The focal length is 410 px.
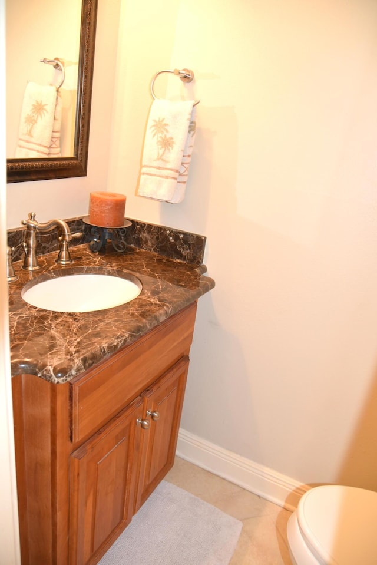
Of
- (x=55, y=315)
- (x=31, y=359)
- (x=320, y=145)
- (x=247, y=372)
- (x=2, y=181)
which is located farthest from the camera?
(x=247, y=372)

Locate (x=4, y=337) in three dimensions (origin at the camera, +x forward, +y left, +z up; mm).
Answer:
(538, 242, -73)

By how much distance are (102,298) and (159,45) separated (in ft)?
3.03

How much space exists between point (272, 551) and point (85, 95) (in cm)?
179

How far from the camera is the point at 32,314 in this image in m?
1.06

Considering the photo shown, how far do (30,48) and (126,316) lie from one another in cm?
84

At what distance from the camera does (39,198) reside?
140cm

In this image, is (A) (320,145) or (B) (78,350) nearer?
(B) (78,350)

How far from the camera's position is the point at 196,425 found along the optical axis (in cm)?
183

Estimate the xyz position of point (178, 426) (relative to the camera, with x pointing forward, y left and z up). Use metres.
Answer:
(1.59, 0.04, -0.56)

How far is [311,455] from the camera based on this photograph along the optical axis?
5.30ft

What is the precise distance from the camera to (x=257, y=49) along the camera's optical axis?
51.9 inches

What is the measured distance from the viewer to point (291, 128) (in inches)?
52.5

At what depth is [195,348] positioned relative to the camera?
67.9 inches

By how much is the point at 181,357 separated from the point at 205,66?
3.33ft

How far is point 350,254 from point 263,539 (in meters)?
1.11

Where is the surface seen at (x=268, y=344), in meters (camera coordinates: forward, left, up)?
(1.57, -0.31, -0.24)

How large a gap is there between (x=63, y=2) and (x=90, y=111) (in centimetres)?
33

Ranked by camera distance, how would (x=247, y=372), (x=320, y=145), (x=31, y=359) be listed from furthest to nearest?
1. (x=247, y=372)
2. (x=320, y=145)
3. (x=31, y=359)

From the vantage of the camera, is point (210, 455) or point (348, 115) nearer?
point (348, 115)

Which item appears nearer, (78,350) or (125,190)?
(78,350)

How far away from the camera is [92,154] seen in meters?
1.58

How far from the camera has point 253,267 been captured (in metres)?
1.52
